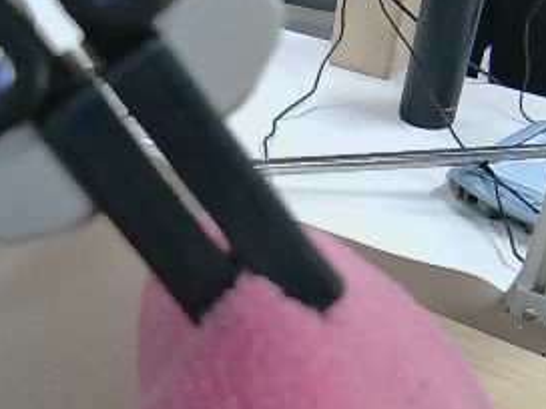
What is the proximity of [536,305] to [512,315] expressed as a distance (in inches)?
0.69

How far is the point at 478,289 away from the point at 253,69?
22.89 inches

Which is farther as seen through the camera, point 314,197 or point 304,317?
point 314,197

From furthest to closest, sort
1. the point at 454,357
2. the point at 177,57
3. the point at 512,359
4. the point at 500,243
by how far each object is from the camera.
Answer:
the point at 500,243, the point at 512,359, the point at 454,357, the point at 177,57

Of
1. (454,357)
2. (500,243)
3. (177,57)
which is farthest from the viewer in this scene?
(500,243)

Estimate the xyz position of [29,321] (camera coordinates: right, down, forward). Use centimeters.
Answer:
(-15.7, 7.5, 58.5)

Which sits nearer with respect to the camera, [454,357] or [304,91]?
[454,357]

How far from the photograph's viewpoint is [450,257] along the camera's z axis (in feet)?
3.028

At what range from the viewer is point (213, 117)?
108 millimetres

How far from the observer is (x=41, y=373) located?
0.543 metres

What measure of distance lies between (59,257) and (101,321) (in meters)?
0.083

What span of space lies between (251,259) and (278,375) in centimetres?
1.5

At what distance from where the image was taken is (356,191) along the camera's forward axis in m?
1.024

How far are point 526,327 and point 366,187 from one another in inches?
16.50

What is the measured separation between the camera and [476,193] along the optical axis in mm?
1004

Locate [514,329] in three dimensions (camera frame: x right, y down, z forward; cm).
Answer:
(16.2, 8.5, 63.2)

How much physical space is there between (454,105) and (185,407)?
1133 mm

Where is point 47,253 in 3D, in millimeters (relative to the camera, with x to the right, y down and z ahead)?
(-162, 35, 657)

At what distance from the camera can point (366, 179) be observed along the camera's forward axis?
41.38 inches

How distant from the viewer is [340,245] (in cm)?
13.7

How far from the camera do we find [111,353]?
566 mm

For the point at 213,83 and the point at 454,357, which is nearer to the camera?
the point at 213,83

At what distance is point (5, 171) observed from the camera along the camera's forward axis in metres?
0.104
